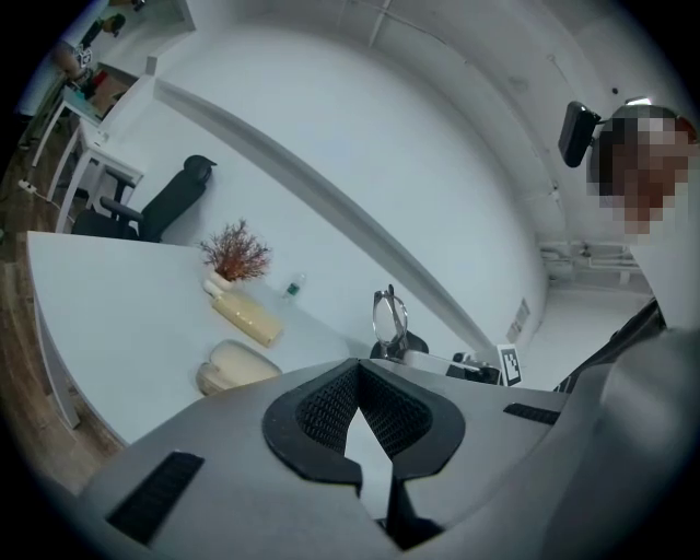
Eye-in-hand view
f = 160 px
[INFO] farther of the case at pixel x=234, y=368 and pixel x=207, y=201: pixel x=207, y=201
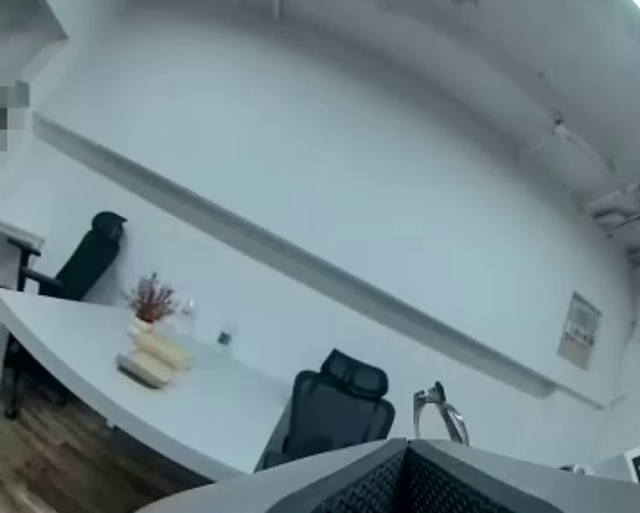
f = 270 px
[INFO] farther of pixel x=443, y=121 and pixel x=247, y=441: pixel x=443, y=121
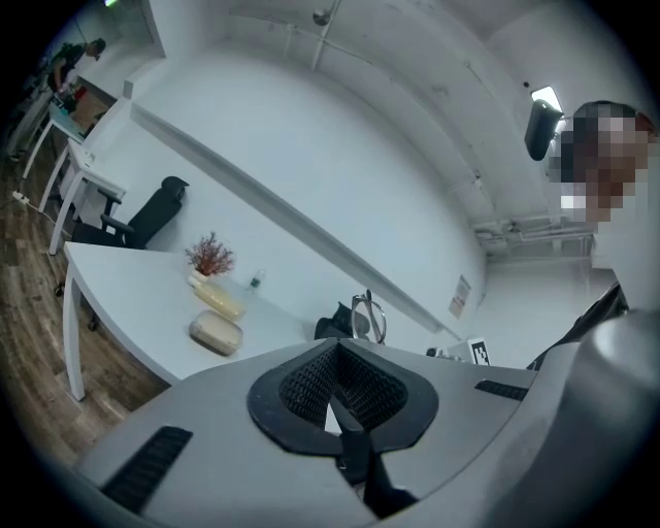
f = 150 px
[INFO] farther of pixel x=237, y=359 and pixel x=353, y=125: pixel x=353, y=125
